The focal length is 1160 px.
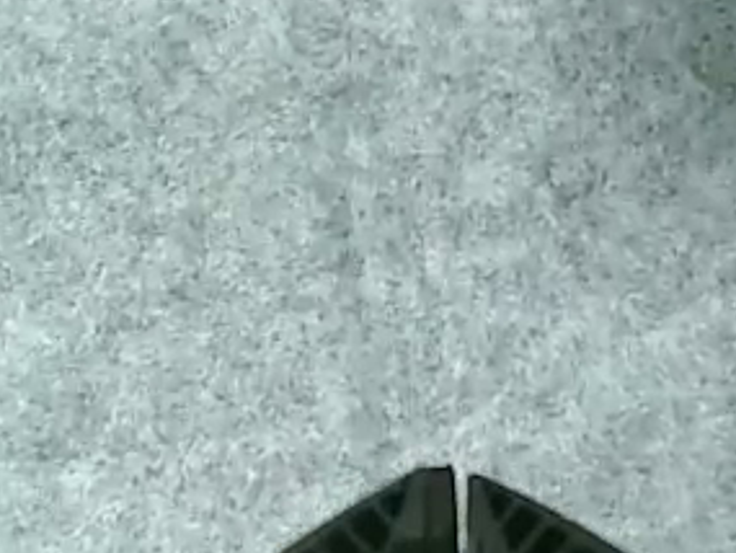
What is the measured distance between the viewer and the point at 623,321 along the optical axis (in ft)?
0.674

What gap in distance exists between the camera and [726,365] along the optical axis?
20.2 centimetres

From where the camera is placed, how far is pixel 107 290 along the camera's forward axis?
0.747 feet

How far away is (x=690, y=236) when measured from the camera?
0.201 metres

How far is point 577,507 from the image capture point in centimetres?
21.1

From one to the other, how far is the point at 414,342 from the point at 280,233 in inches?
1.25

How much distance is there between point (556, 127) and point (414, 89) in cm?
2.6

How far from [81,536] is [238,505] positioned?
0.106ft

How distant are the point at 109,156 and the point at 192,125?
17mm

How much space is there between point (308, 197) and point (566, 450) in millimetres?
66

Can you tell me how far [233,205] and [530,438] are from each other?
0.228ft

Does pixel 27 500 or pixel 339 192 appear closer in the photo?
pixel 339 192

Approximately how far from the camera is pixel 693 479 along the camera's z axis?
0.674ft

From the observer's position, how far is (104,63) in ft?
0.728

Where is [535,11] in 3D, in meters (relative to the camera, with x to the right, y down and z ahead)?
(0.029, -0.046, 0.203)

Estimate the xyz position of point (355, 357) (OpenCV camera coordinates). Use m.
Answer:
(-0.002, 0.015, 0.218)

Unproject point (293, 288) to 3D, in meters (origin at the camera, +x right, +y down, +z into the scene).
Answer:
(-0.014, 0.002, 0.219)

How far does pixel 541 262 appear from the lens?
208 mm

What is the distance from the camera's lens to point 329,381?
0.722ft

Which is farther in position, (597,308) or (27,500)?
(27,500)
